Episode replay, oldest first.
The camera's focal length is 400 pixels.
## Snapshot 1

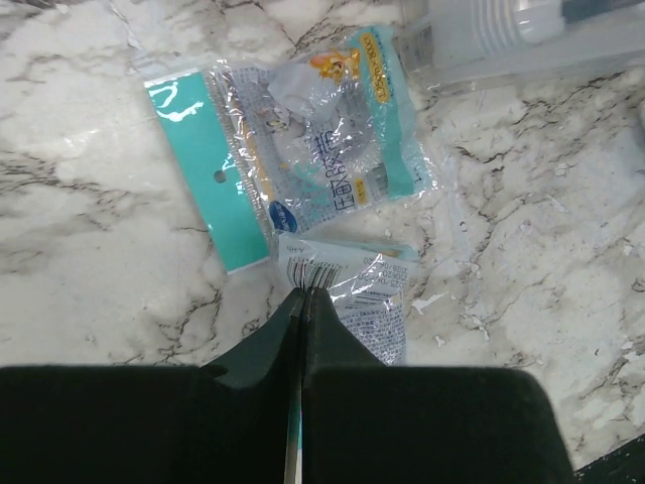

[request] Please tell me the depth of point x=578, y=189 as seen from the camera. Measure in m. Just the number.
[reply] 0.208
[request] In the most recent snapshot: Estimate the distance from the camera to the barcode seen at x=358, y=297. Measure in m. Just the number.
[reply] 0.164
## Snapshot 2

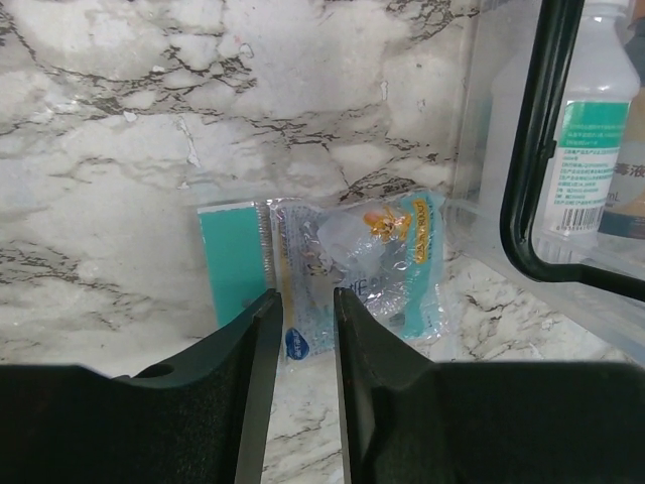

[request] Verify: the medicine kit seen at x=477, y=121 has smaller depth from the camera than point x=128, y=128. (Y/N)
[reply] N
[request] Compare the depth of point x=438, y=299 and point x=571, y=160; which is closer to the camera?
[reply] point x=571, y=160
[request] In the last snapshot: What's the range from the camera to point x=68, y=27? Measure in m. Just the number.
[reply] 0.115
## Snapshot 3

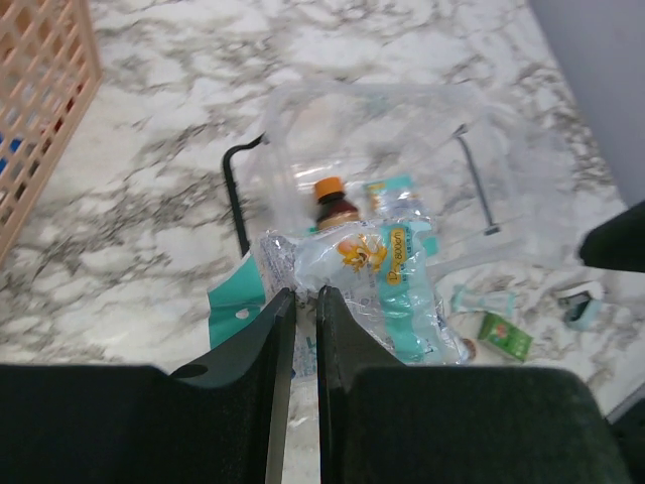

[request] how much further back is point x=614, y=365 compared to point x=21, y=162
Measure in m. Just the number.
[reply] 0.248
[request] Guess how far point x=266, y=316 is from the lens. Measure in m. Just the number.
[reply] 0.111
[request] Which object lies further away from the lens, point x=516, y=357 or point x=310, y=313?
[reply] point x=516, y=357
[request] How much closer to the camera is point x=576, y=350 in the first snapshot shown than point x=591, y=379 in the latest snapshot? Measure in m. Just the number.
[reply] 0.263
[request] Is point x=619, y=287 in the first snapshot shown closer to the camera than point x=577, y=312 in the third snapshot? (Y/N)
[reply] Y
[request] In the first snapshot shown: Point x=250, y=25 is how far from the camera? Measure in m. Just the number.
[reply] 0.150
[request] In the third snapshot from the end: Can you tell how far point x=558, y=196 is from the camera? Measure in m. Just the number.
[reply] 0.206
